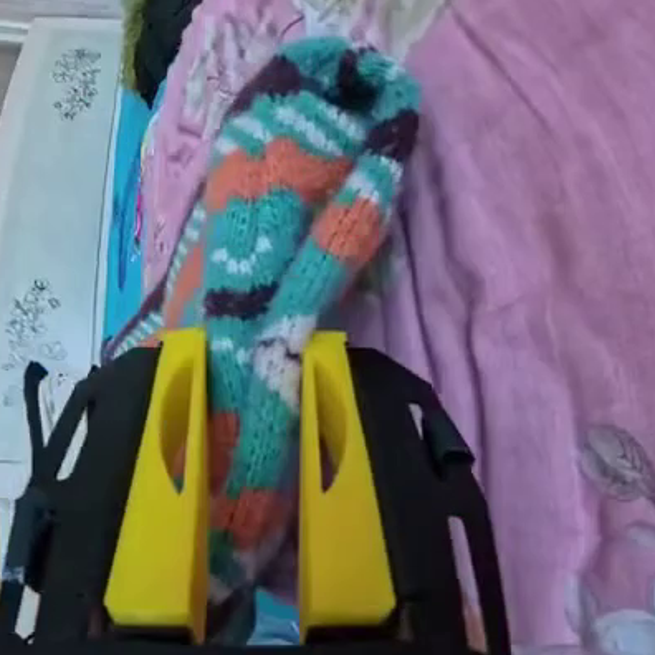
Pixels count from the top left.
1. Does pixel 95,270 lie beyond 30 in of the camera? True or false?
true
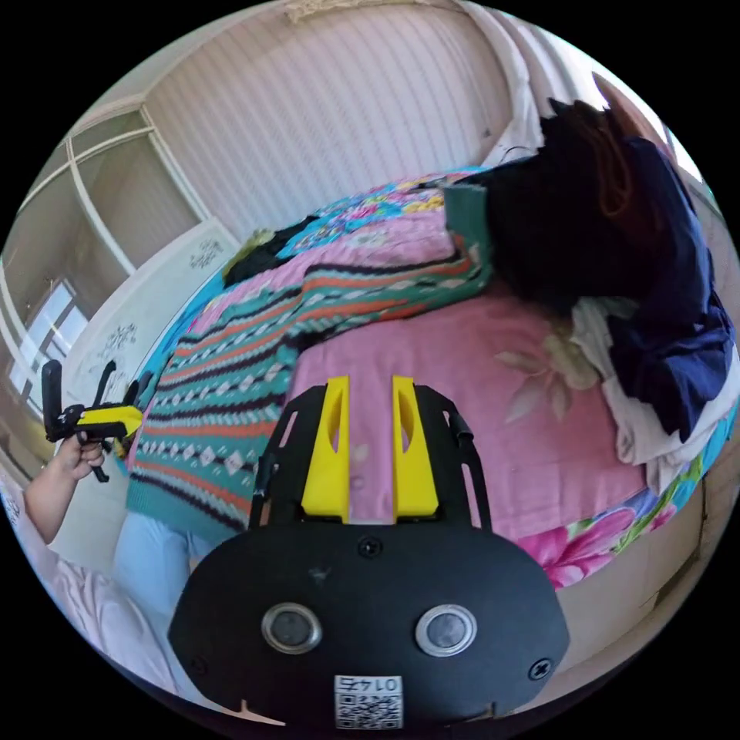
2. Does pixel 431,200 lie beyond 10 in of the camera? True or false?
true
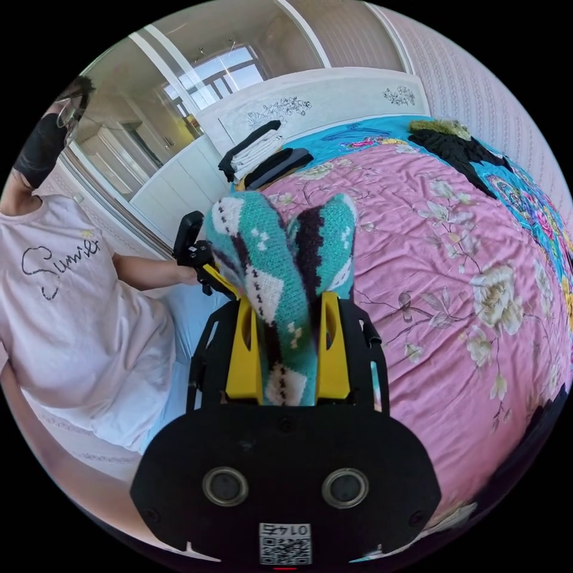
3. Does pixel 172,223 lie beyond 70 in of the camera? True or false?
false
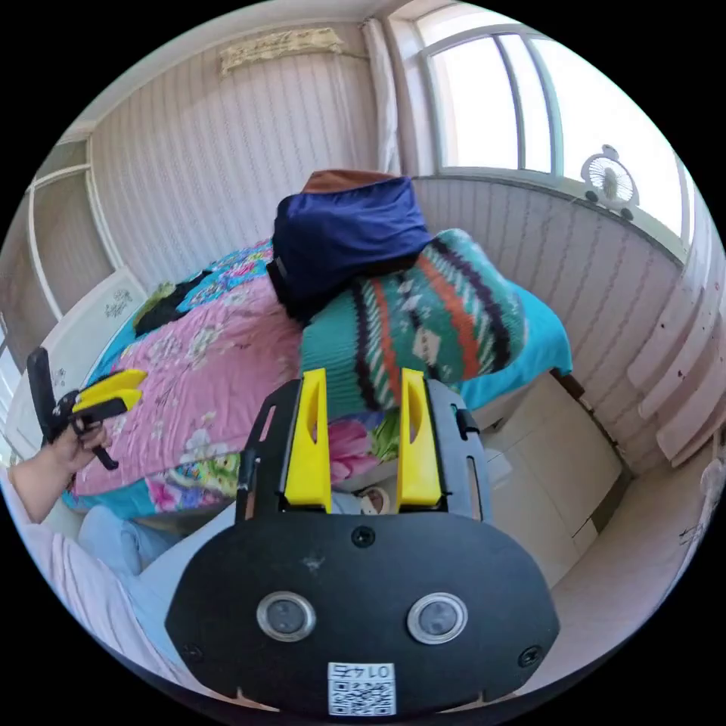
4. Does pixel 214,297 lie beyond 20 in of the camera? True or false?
true
